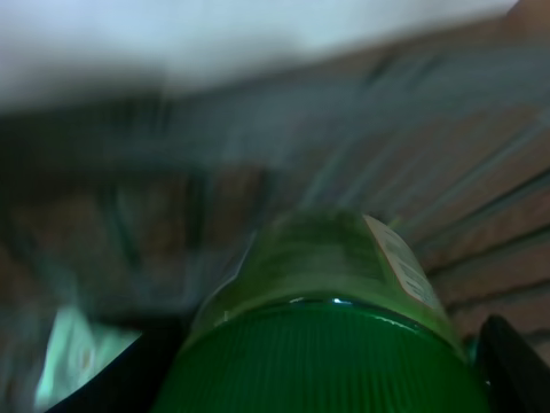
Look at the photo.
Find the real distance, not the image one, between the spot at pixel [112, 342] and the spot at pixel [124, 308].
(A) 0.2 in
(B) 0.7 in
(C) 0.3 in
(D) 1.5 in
D
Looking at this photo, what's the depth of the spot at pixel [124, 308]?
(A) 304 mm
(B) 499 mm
A
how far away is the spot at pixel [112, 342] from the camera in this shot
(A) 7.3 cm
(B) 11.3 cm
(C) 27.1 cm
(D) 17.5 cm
C
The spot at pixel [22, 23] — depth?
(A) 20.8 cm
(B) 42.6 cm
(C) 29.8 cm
C
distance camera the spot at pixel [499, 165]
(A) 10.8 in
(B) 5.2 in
A
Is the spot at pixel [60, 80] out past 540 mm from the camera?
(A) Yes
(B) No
B
